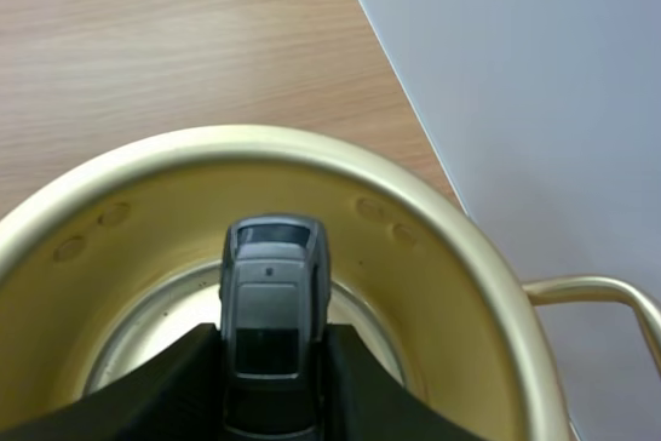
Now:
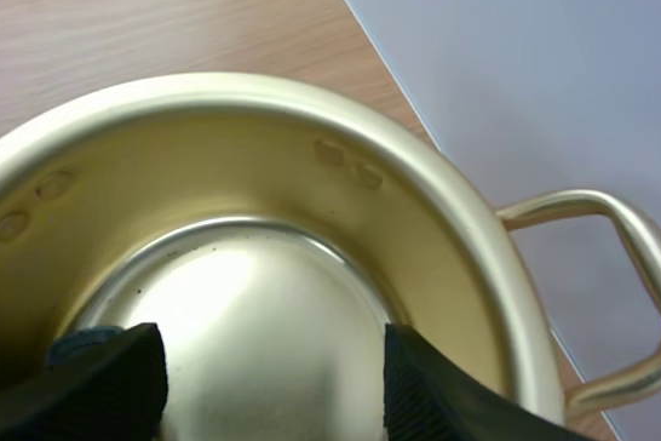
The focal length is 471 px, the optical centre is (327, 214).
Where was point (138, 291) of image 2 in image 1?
[166, 315]
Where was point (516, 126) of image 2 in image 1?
[544, 203]
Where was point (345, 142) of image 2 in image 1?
[390, 206]
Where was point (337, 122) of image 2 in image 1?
[385, 188]
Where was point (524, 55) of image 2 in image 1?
[560, 141]
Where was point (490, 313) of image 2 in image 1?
[512, 384]
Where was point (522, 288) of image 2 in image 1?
[544, 365]
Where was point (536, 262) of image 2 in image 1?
[550, 332]
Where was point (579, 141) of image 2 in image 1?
[605, 228]
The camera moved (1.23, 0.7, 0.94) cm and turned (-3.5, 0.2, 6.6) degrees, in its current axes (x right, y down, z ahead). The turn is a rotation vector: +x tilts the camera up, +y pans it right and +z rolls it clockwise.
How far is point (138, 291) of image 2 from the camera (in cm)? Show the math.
Same point in image 1: (166, 315)
Lens distortion: small
With the camera's turn undone = (166, 315) rotated by (3.5, -0.2, -6.6) degrees = (177, 303)
Disparity in x = 177 - 138 = 39 px
Pixels from centre = 177 - 327 = -150 px
Depth = (focal length × move right - pixels from centre × move ahead) / disparity = (471 × 1.23 - (-150) × 0.94) / 39 = (579.33 - (-141)) / 39 = 720.33 / 39 = 18.5 cm
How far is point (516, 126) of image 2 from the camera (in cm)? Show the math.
Same point in image 1: (544, 203)
Lens distortion: small
With the camera's turn undone = (544, 203) rotated by (3.5, -0.2, -6.6) degrees = (539, 149)
Disparity in x = 539 - 516 = 23 px
Pixels from centre = 539 - 327 = 212 px
Depth = (focal length × move right - pixels from centre × move ahead) / disparity = (471 × 1.23 - 212 × 0.94) / 23 = (579.33 - 199.28) / 23 = 380.05 / 23 = 16.5 cm
